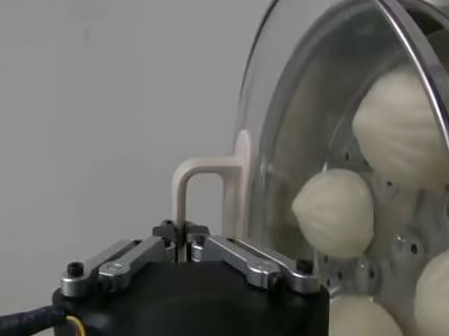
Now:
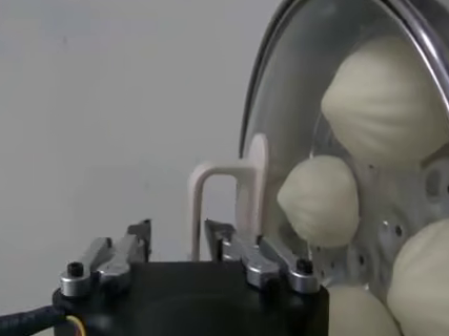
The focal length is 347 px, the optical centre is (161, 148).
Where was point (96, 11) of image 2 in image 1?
[119, 7]
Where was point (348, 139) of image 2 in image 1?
[375, 156]
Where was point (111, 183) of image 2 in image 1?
[120, 178]
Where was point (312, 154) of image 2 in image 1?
[326, 167]
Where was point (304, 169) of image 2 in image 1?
[321, 181]
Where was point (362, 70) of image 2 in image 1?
[395, 93]
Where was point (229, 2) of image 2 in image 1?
[251, 9]
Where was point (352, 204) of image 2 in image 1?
[367, 218]
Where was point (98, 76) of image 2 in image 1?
[115, 71]
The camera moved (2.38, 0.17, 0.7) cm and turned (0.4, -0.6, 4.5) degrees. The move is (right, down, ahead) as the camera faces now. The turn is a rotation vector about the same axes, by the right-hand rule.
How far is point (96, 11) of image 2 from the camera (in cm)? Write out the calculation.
Same point in image 1: (119, 7)
Lens distortion: small
Without the rotation = (119, 7) rotated by (-0.4, 0.6, -4.5) degrees = (112, 14)
Shift in x = 112 - 96 = 16 px
Pixels from centre = 112 - 161 = -49 px
Depth = (focal length · move right - pixels from centre · move ahead) / shift = (347 · 2.38 - (-49) · 0.7) / 16 = (825.86 - (-34.3)) / 16 = 860.16 / 16 = 53.8 cm
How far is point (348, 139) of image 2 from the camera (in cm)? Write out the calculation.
Same point in image 1: (375, 156)
Lens distortion: small
Without the rotation = (375, 156) rotated by (-0.4, 0.6, -4.5) degrees = (380, 141)
Shift in x = 380 - 348 = 32 px
Pixels from centre = 380 - 161 = 219 px
Depth = (focal length · move right - pixels from centre · move ahead) / shift = (347 · 2.38 - 219 · 0.7) / 32 = (825.86 - 153.3) / 32 = 672.56 / 32 = 21.0 cm
